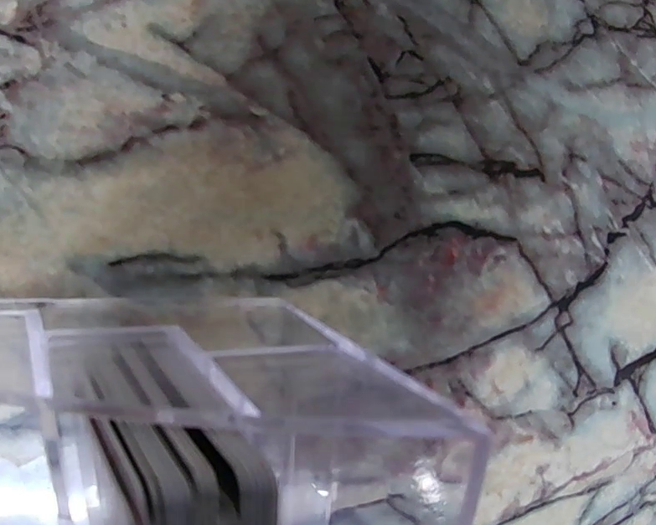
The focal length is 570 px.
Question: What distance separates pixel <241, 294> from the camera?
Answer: 131mm

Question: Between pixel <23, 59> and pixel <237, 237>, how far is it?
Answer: 67mm

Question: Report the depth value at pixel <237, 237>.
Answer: 129mm

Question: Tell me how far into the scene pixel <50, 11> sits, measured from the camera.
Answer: 110mm

